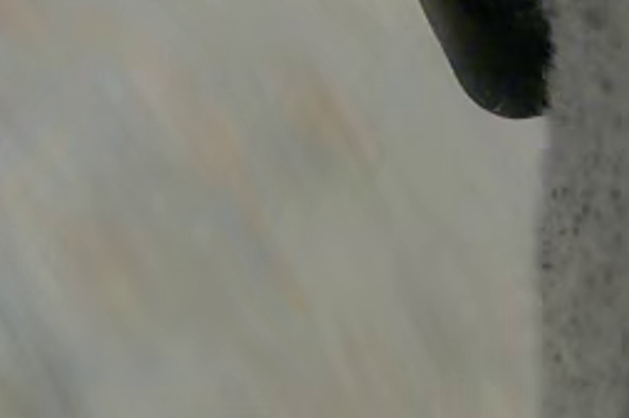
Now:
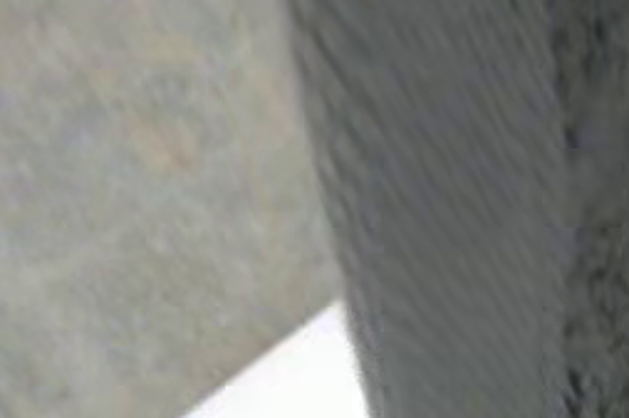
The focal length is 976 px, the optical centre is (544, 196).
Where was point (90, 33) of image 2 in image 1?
out of view
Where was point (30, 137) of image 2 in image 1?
out of view
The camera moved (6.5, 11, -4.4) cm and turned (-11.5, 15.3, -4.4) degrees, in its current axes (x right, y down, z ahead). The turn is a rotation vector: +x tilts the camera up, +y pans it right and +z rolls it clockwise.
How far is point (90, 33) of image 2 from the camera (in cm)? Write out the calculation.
Match in image 1: out of view, so can't triangulate
Depth ≈ 57.0 cm
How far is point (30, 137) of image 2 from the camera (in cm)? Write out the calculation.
Match in image 1: out of view, so can't triangulate
Depth ≈ 56.6 cm
